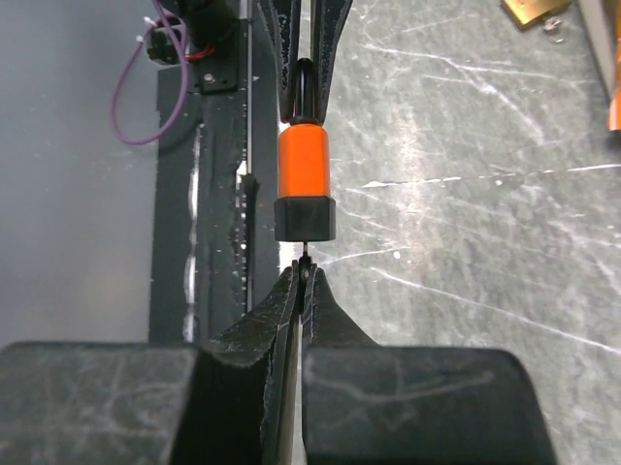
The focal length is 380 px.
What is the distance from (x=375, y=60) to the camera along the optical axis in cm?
49.1

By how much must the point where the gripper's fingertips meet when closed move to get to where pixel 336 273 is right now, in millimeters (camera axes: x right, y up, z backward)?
(26, -30, -279)

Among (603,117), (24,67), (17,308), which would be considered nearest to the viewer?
(603,117)

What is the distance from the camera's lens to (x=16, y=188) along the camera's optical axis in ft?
1.684

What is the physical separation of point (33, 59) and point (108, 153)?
0.221 m

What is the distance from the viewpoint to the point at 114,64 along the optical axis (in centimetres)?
54.3

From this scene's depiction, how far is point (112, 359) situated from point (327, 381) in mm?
19

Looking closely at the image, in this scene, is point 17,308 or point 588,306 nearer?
point 588,306

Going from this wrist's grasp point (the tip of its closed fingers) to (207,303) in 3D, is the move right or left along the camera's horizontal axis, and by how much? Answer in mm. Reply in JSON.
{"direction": "left", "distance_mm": 121}

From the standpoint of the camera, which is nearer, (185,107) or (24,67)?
(185,107)

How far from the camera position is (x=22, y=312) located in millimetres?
465

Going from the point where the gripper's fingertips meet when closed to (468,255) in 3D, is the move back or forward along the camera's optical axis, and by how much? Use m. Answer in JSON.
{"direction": "forward", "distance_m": 0.265}

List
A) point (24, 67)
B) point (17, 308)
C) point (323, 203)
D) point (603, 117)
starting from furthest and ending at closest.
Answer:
point (24, 67), point (17, 308), point (603, 117), point (323, 203)

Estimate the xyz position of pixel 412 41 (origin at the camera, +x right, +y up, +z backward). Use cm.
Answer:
(12.3, 24.6, -49.1)

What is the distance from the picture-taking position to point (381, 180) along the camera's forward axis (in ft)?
1.474

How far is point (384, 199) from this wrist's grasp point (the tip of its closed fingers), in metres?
0.310

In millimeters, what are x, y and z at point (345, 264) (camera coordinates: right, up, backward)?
(32, -39, -430)

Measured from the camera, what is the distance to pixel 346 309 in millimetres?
417

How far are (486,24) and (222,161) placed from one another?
1.244ft

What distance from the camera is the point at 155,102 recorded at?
0.516 metres

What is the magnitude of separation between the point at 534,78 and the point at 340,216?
288mm

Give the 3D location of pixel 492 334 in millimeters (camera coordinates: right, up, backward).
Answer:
(180, -108, -391)

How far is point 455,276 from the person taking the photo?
1.347ft

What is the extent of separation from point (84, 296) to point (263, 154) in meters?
0.278

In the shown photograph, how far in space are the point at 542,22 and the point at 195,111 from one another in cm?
45.4

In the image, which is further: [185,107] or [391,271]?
[185,107]

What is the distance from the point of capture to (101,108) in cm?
52.7
